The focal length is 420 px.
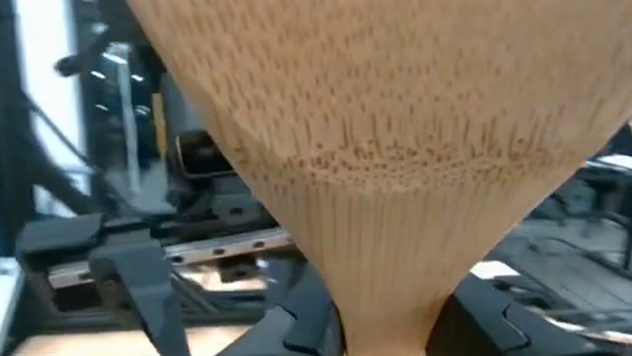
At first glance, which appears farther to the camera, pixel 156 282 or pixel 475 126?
pixel 156 282

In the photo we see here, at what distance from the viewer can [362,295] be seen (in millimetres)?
76

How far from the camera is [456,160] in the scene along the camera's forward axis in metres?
0.062

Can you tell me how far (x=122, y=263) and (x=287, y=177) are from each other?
14.4cm

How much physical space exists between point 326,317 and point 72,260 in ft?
0.543

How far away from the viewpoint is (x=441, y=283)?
0.075 m

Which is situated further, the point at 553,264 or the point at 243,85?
the point at 553,264

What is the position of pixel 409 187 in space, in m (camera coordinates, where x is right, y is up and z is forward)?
(0.014, -0.002, 0.064)

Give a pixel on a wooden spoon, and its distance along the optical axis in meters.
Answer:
[402,127], 0.061 meters

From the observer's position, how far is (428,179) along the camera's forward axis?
63 mm

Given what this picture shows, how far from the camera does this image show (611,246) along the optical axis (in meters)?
3.279

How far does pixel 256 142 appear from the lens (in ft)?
0.207

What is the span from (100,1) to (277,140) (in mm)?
187

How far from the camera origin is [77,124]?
10.218 feet

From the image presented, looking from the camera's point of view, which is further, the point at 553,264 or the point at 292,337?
the point at 553,264

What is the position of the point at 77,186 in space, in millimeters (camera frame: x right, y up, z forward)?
(-300, -11, 550)

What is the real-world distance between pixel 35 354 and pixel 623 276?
3.363 meters

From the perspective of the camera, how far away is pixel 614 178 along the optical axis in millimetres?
2442
